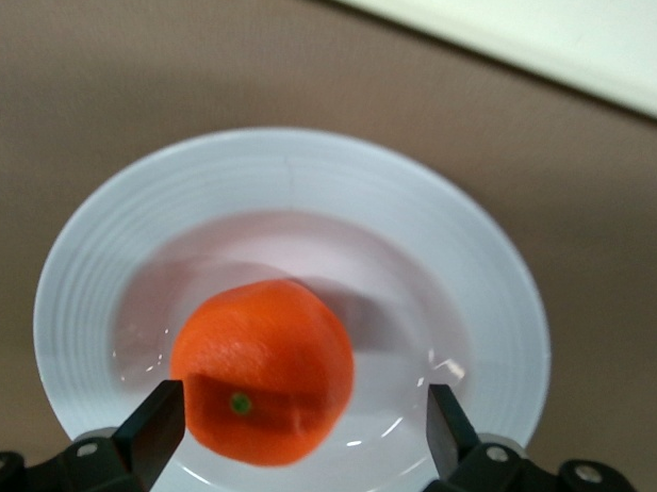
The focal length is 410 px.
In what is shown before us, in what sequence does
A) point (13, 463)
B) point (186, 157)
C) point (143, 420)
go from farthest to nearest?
point (186, 157) > point (143, 420) > point (13, 463)

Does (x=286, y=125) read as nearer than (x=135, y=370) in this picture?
Yes

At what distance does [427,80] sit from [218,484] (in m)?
0.220

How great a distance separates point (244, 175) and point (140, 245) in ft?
0.174

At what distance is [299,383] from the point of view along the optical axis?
0.144 m

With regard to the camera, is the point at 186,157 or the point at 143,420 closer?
the point at 143,420

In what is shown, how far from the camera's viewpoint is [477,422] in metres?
0.186

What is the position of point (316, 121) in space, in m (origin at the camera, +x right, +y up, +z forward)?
(-0.005, 0.050, 0.166)

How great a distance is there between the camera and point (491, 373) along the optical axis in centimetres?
17.8

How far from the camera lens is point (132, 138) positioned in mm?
173

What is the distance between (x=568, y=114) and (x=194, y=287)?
6.62 inches

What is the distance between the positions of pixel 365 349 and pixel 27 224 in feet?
0.550

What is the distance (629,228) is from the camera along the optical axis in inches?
6.72

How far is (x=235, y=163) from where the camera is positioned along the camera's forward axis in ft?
0.490

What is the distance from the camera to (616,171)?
16.4cm

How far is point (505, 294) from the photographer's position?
162 millimetres

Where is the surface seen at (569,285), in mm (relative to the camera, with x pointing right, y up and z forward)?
(107, -18, 182)

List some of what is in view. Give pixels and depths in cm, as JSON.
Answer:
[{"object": "plate", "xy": [489, 278], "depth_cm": 16.1}, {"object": "orange", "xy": [263, 369], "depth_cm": 14.1}]
